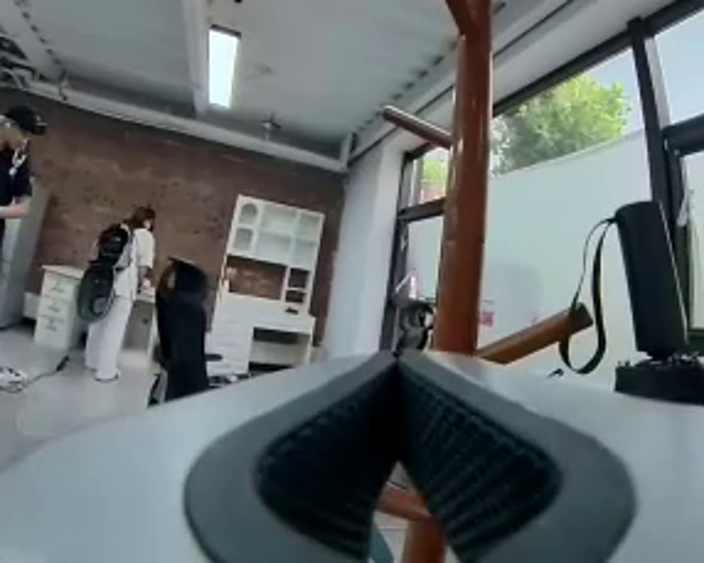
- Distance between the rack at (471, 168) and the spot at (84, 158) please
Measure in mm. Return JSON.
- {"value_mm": 4985}
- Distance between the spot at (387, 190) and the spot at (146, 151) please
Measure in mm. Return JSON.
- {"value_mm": 2909}
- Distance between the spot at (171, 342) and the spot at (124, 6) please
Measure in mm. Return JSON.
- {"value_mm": 2618}
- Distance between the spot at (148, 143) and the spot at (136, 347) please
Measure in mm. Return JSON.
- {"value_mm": 2351}
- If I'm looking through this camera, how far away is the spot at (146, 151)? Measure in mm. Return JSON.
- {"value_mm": 4031}
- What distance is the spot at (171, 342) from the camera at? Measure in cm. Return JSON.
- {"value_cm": 176.8}
